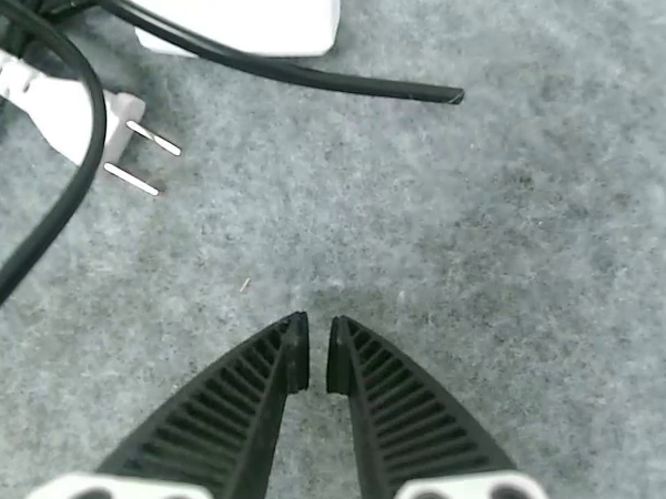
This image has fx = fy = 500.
depth to the loose plug located at (68, 111) (centimeters) = 12.7
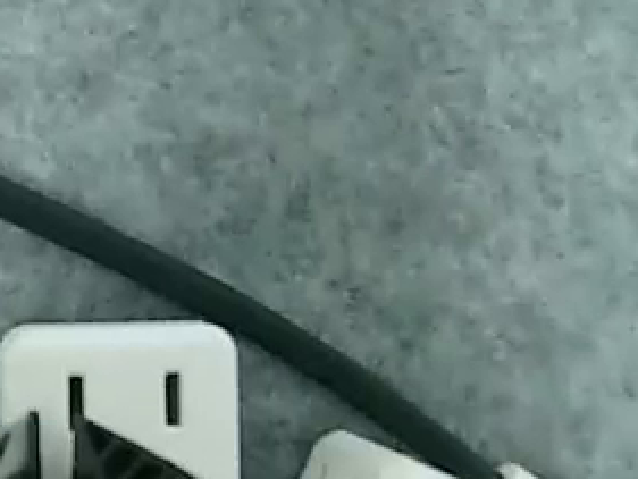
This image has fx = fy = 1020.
depth to the spot at (185, 477) (centimeters) = 11.1
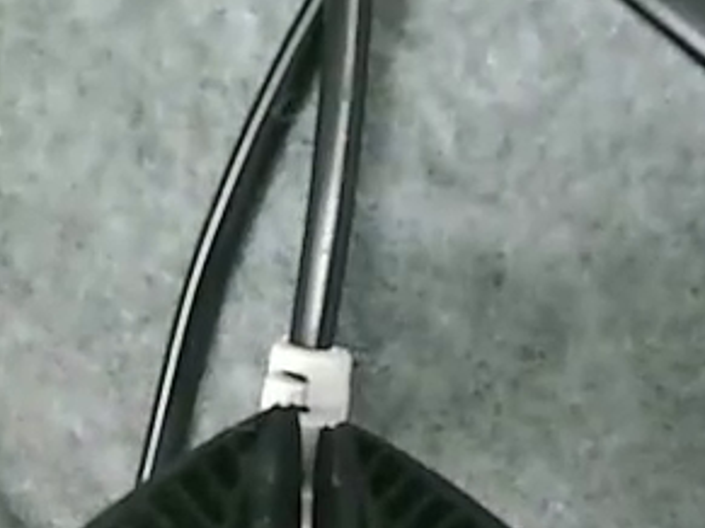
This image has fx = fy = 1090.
depth to the spot at (403, 313) (centimeters) = 12.8
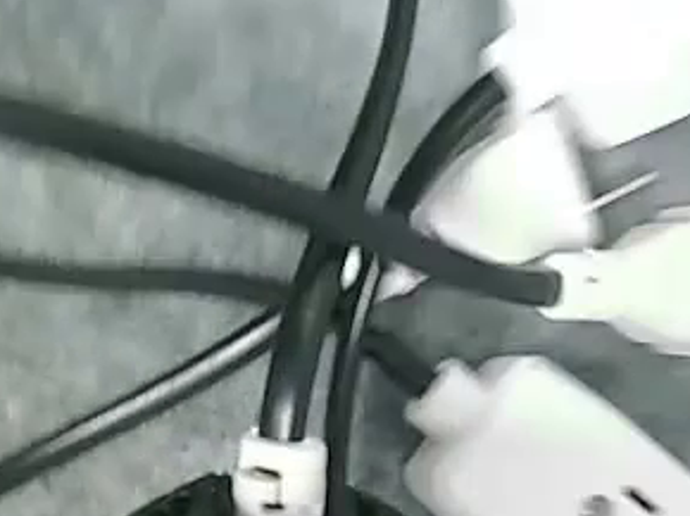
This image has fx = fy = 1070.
depth to the spot at (103, 403) (centimeters) = 17.3
